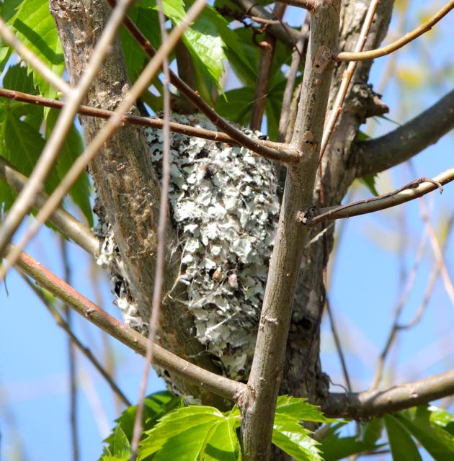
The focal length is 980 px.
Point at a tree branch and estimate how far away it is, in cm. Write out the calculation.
Location: (127, 331)
Endpoints: (10, 245), (235, 398)
Apparent size = √((235 − 10)² + (398 − 245)²) = 272 px
Physical size ≈ 9.0 cm
Depth = focal length × physical size / apparent size = 980 × 9.0 / 272 = 32.4 cm
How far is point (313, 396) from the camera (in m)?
0.392
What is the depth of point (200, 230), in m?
0.390
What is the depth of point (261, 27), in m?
0.447
